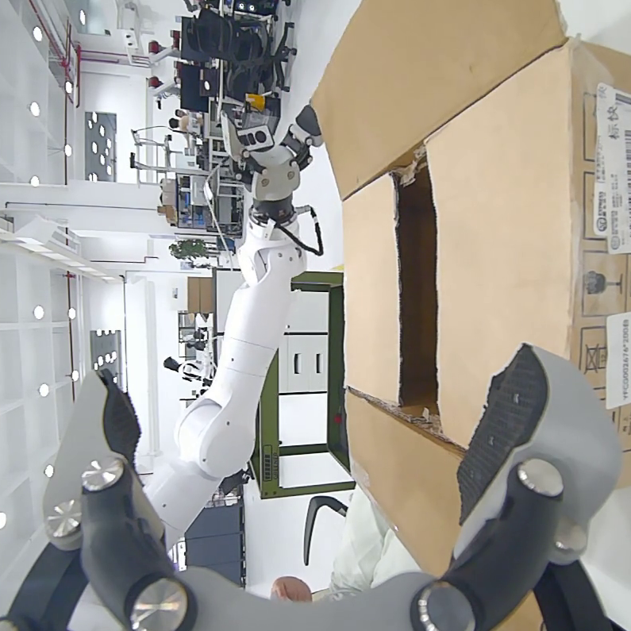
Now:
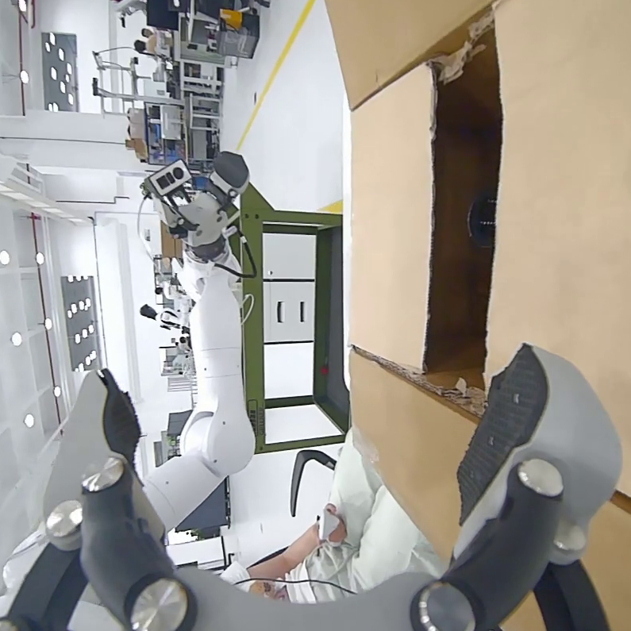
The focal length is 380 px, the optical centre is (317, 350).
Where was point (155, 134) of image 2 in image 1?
[185, 201]
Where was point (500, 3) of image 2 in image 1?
[428, 140]
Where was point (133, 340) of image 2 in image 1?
[155, 393]
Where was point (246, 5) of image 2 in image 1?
[268, 89]
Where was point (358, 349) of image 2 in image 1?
[352, 389]
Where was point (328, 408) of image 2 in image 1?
[341, 455]
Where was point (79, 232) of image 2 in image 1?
[110, 290]
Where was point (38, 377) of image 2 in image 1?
[61, 428]
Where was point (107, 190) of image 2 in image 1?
[138, 251]
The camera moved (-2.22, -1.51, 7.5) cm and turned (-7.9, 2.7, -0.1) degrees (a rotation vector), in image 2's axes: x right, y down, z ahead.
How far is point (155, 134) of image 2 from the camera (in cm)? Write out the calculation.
In image 1: (185, 201)
Lens distortion: small
Corrected for the turn = (185, 201) rotated by (7.9, -2.7, 0.1) degrees = (155, 133)
Parallax in y = 133 − 134 = -1 px, too small to triangulate
Depth by eye ≈ 512.2 cm
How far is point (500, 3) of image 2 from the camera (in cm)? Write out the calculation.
In image 1: (428, 140)
Lens distortion: too large to triangulate
Depth by eye ≈ 18.1 cm
